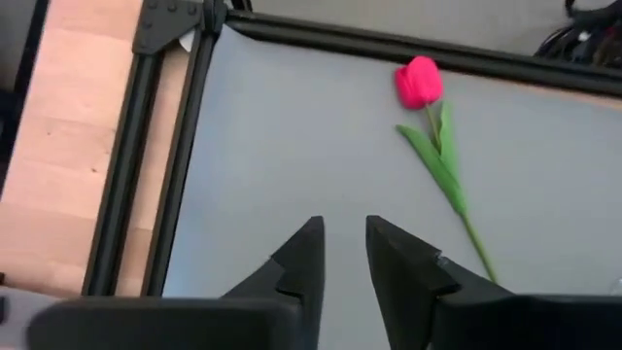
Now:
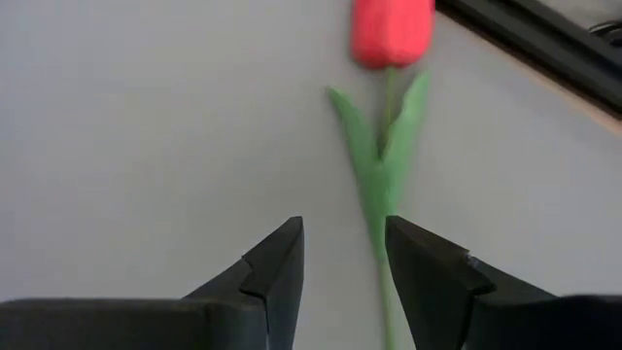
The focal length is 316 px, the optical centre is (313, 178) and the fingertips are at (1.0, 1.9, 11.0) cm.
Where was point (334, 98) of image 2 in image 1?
[401, 130]
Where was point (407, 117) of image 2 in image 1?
[444, 126]
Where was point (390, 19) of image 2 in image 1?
[417, 81]
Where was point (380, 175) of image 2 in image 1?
[442, 161]
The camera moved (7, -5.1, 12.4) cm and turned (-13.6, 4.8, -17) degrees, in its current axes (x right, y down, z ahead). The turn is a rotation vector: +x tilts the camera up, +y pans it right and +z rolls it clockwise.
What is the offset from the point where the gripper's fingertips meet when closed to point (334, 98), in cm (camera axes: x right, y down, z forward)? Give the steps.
Same point in image 1: (401, 130)
Lens distortion: small
Corrected for the turn = (401, 130) rotated by (13.6, -4.8, 17) degrees = (399, 78)
Disparity in x = 399 - 334 = 65 px
Pixels from centre = 399 - 313 = 86 px
Depth = (focal length * move right - pixels from centre * move ahead) / disparity = (316 * 7 - 86 * 12.4) / 65 = (2212 - 1066.4) / 65 = 1145.6 / 65 = 17.6 cm
Right of the camera = (x - centre x) * depth / focal length = (334 - 313) * 17.6 / 316 = 1.2 cm
Down from the camera = (y - centre y) * depth / focal length = (98 - 178) * 17.6 / 316 = -4.5 cm
Offset = (right, down, depth) - fingertips = (1.2, -4.5, 17.6) - (1.0, 1.9, 11.0) = (0.2, -6.4, 6.6) cm
Would closing now pinch that exact spot? no
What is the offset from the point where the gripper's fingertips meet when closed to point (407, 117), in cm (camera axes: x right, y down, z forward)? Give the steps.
Same point in image 1: (444, 126)
Lens distortion: small
Corrected for the turn = (444, 126) rotated by (13.6, -4.8, 17) degrees = (441, 88)
Disparity in x = 441 - 407 = 34 px
Pixels from centre = 441 - 313 = 128 px
Depth = (focal length * move right - pixels from centre * move ahead) / disparity = (316 * 7 - 128 * 12.4) / 34 = (2212 - 1587.2) / 34 = 624.8 / 34 = 18.4 cm
Right of the camera = (x - centre x) * depth / focal length = (407 - 313) * 18.4 / 316 = 5.5 cm
Down from the camera = (y - centre y) * depth / focal length = (117 - 178) * 18.4 / 316 = -3.6 cm
Offset = (right, down, depth) - fingertips = (5.5, -3.6, 18.4) - (1.0, 1.9, 11.0) = (4.5, -5.5, 7.4) cm
Would closing now pinch that exact spot? no
